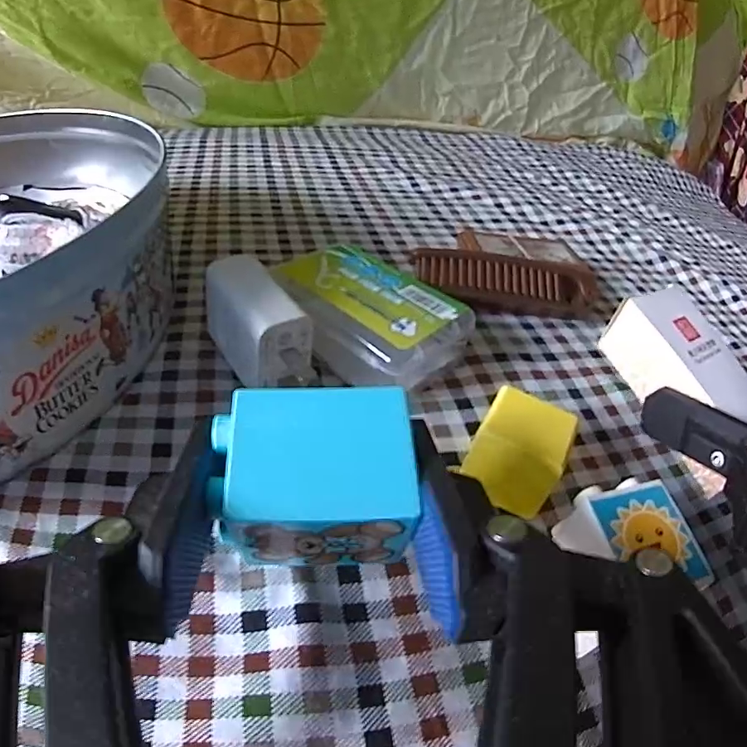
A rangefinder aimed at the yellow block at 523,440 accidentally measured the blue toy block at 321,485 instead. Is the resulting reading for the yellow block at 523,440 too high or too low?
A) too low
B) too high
A)
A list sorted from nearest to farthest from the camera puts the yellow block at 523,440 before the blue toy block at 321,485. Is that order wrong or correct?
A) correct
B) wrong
B)
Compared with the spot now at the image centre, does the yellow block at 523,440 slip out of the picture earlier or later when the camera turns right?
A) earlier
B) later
B)
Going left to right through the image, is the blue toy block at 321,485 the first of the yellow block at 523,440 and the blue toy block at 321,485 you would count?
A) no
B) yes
B)
